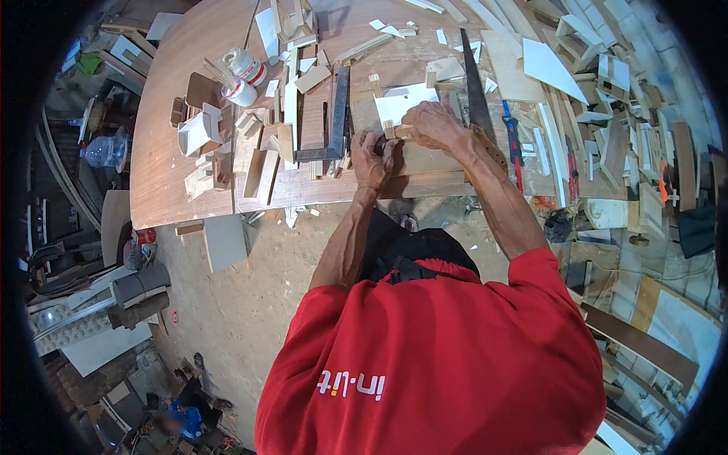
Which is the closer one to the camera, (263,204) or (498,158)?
(498,158)

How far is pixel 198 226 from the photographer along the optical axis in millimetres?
1057

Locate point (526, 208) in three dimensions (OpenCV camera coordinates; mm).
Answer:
(211, -38, 280)

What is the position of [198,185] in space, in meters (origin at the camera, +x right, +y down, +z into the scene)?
(-0.549, -0.154, 0.552)

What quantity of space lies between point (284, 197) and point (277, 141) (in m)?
0.14

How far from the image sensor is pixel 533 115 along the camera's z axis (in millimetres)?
435

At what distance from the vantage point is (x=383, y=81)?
464mm

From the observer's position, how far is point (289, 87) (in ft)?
1.54

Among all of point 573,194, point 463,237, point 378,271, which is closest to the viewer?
point 378,271

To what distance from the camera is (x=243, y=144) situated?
51.9 centimetres

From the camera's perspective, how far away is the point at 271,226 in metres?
1.36

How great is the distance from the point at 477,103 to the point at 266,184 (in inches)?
21.43

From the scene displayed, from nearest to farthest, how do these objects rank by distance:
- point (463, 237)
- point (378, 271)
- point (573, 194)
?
point (378, 271) < point (573, 194) < point (463, 237)

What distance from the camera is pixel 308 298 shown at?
0.33m

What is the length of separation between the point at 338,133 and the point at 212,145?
0.42 meters

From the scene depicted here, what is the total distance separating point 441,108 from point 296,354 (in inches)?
16.35

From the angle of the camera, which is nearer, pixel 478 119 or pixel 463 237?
pixel 478 119

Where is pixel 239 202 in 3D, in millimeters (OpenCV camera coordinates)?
(-376, -91, 555)

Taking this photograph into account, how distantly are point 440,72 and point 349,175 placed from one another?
13.30 inches

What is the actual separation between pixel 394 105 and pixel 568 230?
4.550ft

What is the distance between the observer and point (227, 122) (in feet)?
1.70

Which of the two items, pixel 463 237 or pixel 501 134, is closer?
pixel 501 134

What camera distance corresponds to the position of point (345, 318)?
0.855 feet
